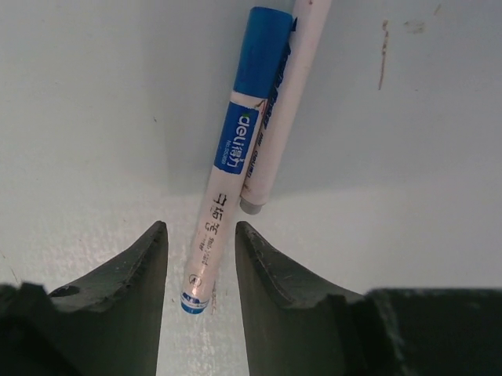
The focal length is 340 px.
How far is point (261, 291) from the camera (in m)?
0.083
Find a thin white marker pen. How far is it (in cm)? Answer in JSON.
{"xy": [308, 19], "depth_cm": 12.1}
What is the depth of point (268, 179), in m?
0.145
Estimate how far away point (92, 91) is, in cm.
14.8
